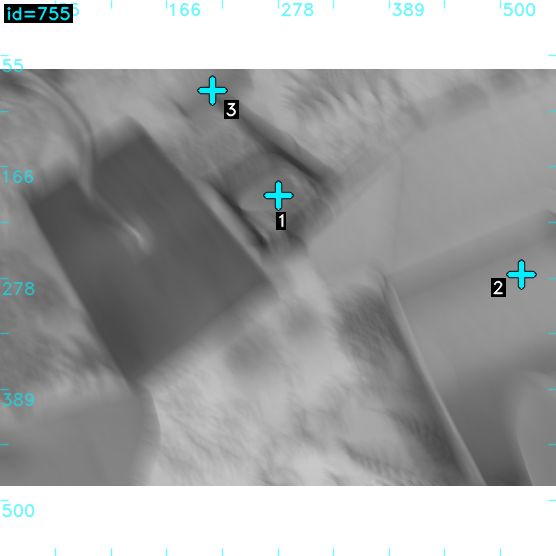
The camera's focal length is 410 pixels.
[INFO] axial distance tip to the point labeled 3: 34.3 cm.
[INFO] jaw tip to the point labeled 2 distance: 24.4 cm.
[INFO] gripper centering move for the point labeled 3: 10.7 cm to the left, 4.1 cm up.
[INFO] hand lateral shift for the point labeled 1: 3.9 cm to the left.
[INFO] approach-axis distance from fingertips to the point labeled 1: 24.4 cm.
